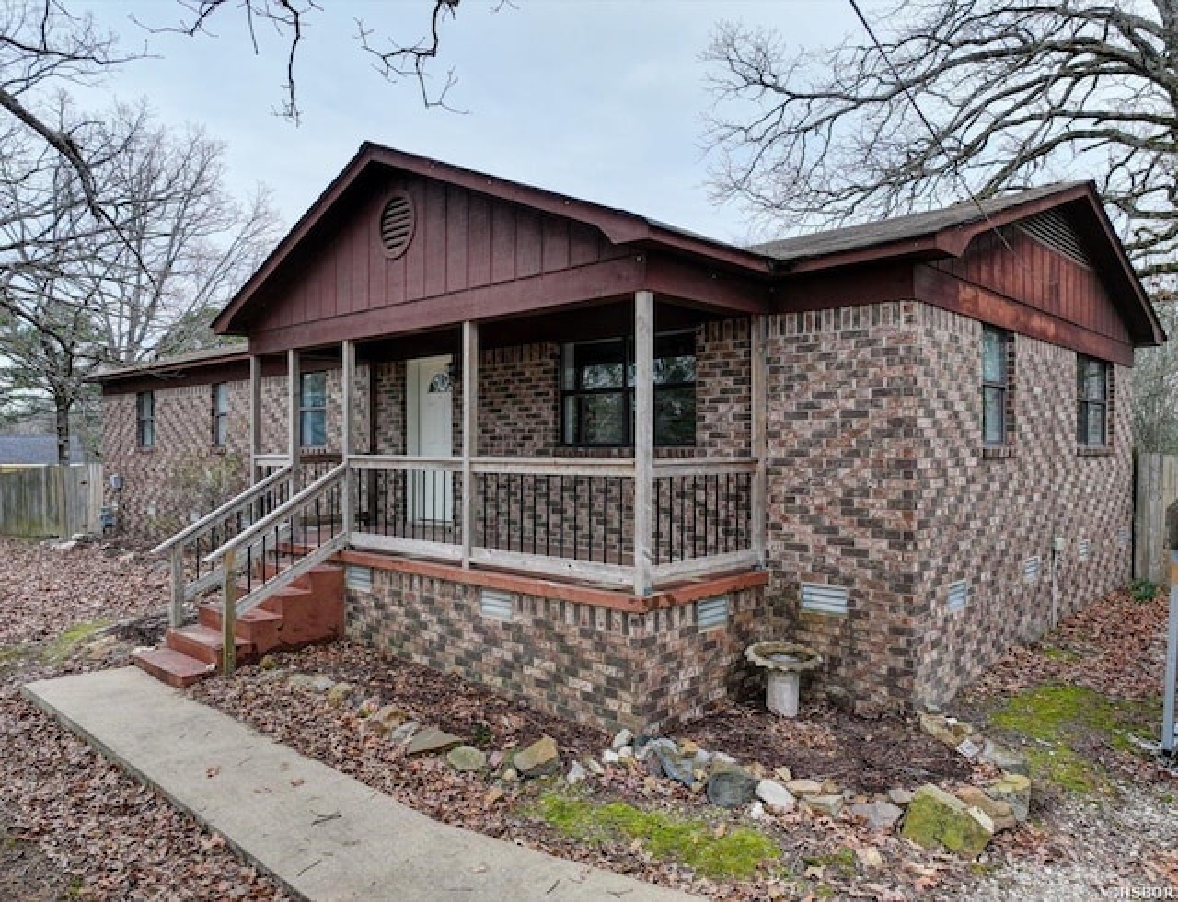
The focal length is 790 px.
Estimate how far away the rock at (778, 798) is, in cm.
471.7
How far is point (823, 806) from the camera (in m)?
4.617
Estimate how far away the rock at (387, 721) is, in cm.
590.6
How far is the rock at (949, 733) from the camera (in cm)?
565.2
